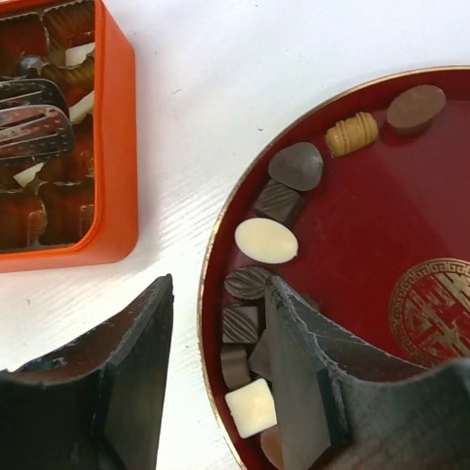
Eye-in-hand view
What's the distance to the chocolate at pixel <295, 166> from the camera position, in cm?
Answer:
26.9
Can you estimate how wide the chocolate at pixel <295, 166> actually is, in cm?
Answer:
3.4
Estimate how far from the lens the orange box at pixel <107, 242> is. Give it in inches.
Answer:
10.4
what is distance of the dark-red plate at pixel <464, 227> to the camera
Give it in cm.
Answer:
26.1
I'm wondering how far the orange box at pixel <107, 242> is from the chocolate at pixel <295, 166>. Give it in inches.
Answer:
5.0
